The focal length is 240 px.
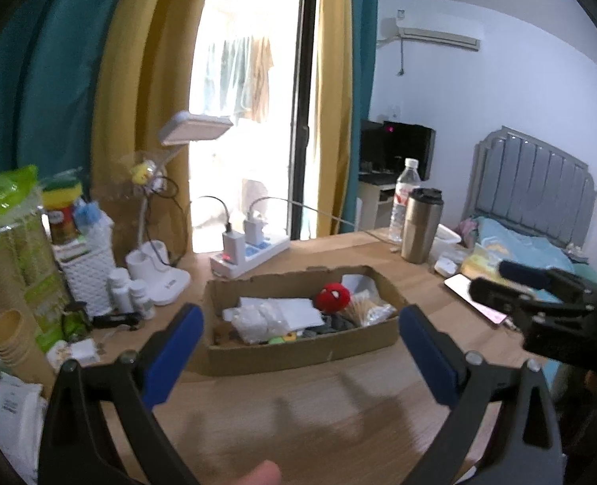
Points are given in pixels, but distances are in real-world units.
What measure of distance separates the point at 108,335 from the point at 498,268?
501 millimetres

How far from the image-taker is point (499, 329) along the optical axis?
311 mm

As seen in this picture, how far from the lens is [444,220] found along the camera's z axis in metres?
1.99

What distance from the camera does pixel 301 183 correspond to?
1.40 m

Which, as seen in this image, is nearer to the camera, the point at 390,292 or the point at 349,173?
the point at 390,292

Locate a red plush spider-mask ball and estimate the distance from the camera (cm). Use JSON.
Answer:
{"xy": [333, 296], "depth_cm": 32.6}

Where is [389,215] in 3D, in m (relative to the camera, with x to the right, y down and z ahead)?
(0.625, -0.181, 1.584)

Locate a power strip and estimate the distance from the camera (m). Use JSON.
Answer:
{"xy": [249, 252], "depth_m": 0.493}

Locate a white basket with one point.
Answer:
(89, 277)

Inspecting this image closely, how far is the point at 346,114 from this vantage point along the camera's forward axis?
105.2 centimetres

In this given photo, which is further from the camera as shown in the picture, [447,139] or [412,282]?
[447,139]

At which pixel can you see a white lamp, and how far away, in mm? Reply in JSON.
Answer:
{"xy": [158, 268], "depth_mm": 383}

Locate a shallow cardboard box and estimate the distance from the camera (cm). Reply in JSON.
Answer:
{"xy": [297, 350], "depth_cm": 25.0}

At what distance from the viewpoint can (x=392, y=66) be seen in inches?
67.09

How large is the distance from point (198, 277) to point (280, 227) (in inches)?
49.28

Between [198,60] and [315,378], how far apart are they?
1937 mm

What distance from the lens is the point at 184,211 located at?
1.814 feet

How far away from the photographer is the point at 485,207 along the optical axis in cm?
169.0

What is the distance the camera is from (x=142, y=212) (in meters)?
0.34

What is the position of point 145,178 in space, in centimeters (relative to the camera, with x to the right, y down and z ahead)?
(-28.8, -11.9, 38.3)

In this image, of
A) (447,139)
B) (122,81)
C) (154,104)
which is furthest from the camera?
(447,139)

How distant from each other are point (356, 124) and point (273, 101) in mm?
756
